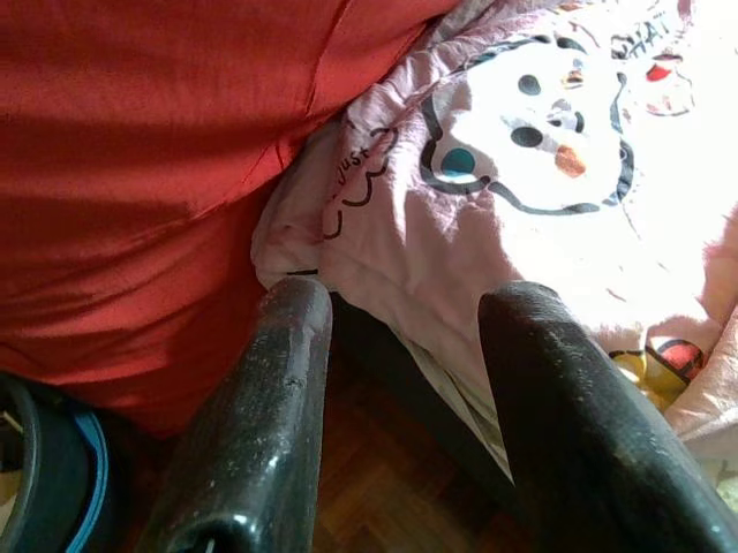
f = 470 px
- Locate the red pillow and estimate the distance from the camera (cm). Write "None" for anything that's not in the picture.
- (x=137, y=149), 24.5 cm
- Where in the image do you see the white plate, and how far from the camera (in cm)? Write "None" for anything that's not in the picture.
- None
